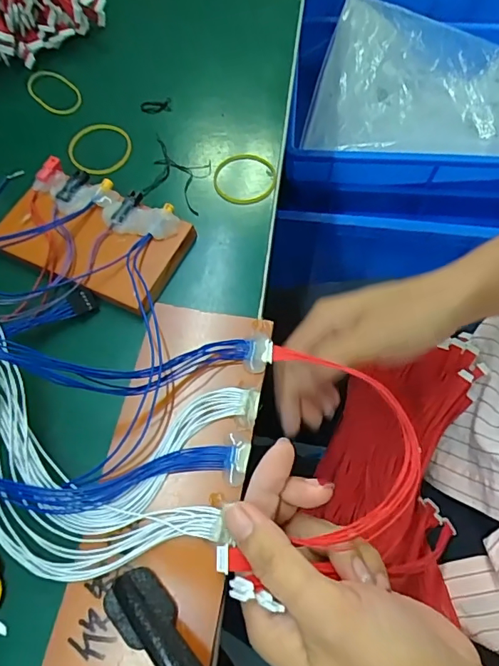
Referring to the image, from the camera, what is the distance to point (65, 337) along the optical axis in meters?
0.298

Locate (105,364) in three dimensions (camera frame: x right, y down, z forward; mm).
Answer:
(-88, 20, 298)

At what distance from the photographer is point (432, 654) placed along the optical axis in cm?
18.9

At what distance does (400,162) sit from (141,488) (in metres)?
0.594

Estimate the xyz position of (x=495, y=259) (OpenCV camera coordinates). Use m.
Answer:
(0.167, -0.050, 0.328)

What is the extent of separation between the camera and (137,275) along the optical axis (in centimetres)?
28.8

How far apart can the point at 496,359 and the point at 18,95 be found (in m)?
0.449

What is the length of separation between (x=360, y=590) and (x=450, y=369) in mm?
227

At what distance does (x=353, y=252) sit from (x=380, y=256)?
0.041 metres

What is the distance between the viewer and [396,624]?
0.637 feet

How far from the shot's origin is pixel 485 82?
75.9 centimetres

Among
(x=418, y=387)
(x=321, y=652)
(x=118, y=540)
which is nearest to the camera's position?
(x=321, y=652)

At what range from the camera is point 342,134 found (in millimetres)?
723

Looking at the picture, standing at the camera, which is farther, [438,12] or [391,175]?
[438,12]

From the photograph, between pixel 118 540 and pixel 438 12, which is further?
pixel 438 12

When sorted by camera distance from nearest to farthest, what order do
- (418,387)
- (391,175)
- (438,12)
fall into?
(418,387) → (391,175) → (438,12)

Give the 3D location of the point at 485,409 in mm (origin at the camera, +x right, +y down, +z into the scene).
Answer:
(184, 60, 378)

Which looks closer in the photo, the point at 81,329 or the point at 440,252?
the point at 81,329

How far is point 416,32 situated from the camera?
2.375ft

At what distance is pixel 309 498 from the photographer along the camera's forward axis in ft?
0.794

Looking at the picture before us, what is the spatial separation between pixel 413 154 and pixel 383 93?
0.441 feet

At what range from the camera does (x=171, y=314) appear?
294 millimetres

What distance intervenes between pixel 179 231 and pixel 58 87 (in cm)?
19.2
